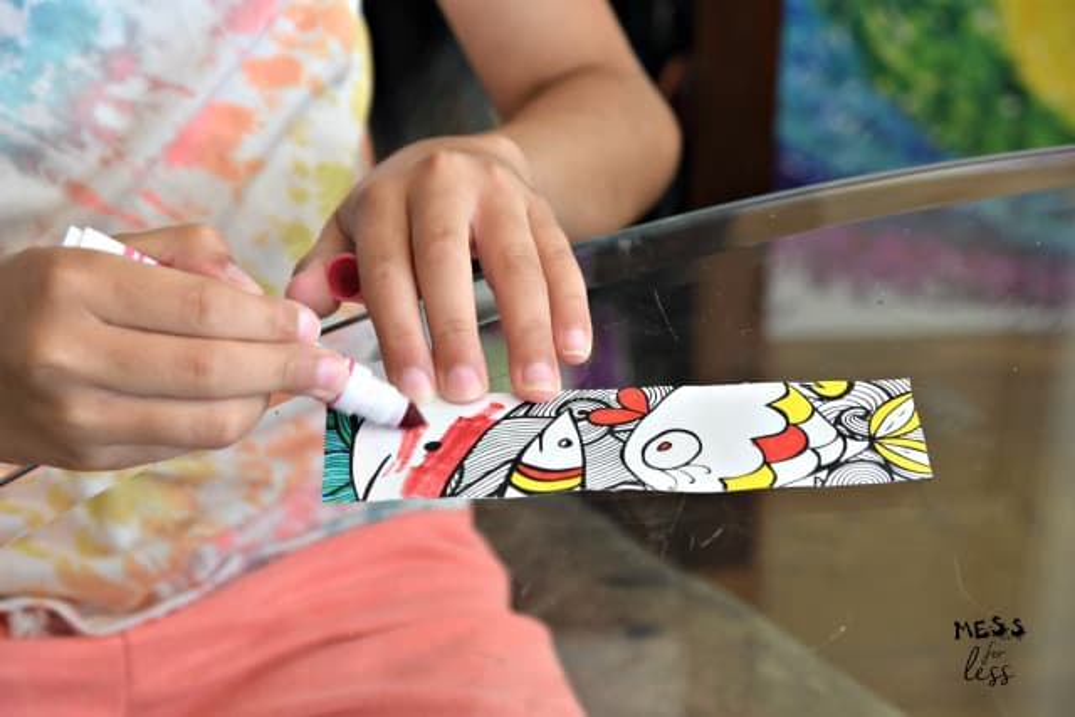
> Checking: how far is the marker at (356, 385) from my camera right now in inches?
Approx. 18.7 inches.
